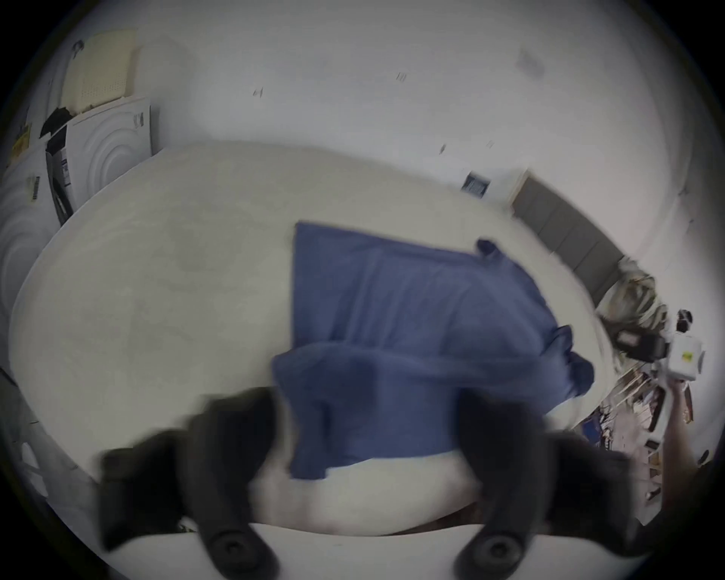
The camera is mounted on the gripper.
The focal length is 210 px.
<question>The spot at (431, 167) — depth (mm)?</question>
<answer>It's 1030 millimetres away.</answer>
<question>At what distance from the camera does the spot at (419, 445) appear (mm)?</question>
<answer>Somewhere near 149 millimetres.</answer>
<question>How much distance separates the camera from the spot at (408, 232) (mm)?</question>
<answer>465 millimetres, roughly.</answer>
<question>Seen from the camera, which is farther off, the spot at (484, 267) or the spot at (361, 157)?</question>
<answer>I think the spot at (361, 157).</answer>
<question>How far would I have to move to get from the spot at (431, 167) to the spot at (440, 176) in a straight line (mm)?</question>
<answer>The distance is about 83 millimetres.</answer>
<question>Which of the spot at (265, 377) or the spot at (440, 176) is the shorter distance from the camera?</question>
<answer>The spot at (265, 377) is nearer the lens.</answer>
